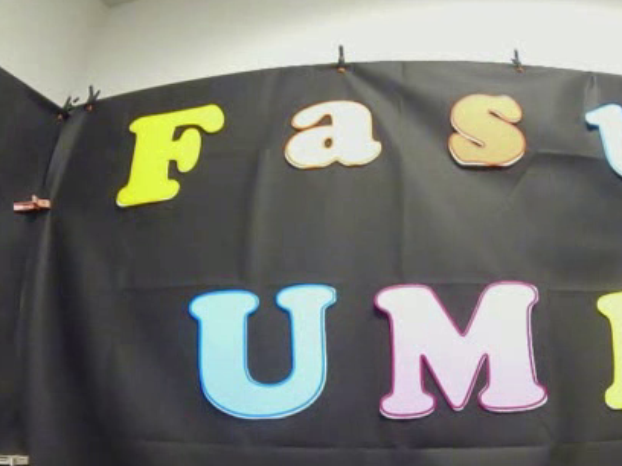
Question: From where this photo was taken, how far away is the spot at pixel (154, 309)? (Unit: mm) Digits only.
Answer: 1140

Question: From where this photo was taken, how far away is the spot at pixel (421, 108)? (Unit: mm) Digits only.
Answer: 1316

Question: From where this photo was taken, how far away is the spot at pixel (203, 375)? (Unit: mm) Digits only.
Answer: 1045

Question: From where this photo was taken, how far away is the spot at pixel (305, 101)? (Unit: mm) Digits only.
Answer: 1387

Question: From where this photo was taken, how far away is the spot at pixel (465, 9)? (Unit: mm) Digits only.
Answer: 1507

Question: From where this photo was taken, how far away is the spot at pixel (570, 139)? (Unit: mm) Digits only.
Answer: 1203

